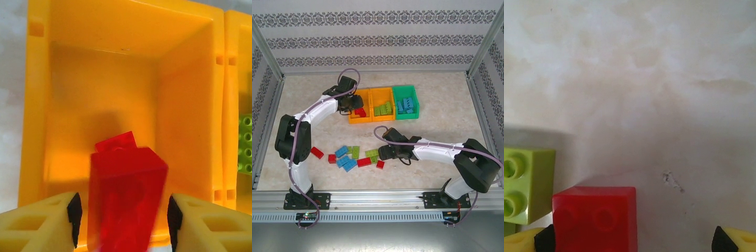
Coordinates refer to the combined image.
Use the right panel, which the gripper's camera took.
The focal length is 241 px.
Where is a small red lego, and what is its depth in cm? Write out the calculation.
Location: (596, 229)
Edges: (555, 230), (636, 230)
Apparent size = 636 - 555 = 81 px
True size ~ 3.3 cm
Depth = focal length * true size / apparent size = 241 * 3.3 / 81 = 9.8 cm
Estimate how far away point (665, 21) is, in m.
0.10
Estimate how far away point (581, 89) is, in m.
0.11
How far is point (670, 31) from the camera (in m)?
0.10
